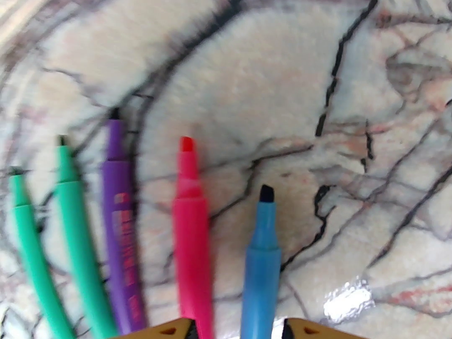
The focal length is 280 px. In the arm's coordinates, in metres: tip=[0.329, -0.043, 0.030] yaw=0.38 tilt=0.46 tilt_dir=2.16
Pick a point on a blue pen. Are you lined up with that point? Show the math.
Blue pen: pixel (263, 254)
Where the gripper would land: (251, 287)
Gap right in the picture ≈ 0.004 m
Gap up in the picture ≈ 0.015 m
Picture right, in the arm's axes = (cos(yaw), sin(yaw)) = (cos(0.38), sin(0.38)) = (0.929, 0.371)
Picture up, in the arm's axes = (-sin(yaw), cos(yaw)) = (-0.371, 0.929)
Move = gap right × picture right + gap up × picture up = 0.004 × (0.929, 0.371) + 0.015 × (-0.371, 0.929) = (-0.002, 0.015) m
Goal = tip + move = (0.329, -0.043) + (-0.002, 0.015) = (0.327, -0.028) m
Distance to move = √((-0.002)² + 0.015²) = 0.015 m
Lined up (within 0.02 m)? 0.015 < 0.02, so yes
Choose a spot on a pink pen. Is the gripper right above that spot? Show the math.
Pink pen: pixel (190, 210)
Where the gripper would land: (251, 287)
Gap right in the picture ≈ -0.025 m
Gap up in the picture ≈ 0.032 m
Picture right, in the arm's axes = (cos(yaw), sin(yaw)) = (cos(0.38), sin(0.38)) = (0.929, 0.371)
Picture up, in the arm's axes = (-sin(yaw), cos(yaw)) = (-0.371, 0.929)
Move = gap right × picture right + gap up × picture up = -0.025 × (0.929, 0.371) + 0.032 × (-0.371, 0.929) = (-0.035, 0.020) m
Goal = tip + move = (0.329, -0.043) + (-0.035, 0.020) = (0.294, -0.023) m
Distance to move = √((-0.035)² + 0.020²) = 0.040 m
Lined up (within 0.02 m)? 0.040 ≥ 0.02, so no
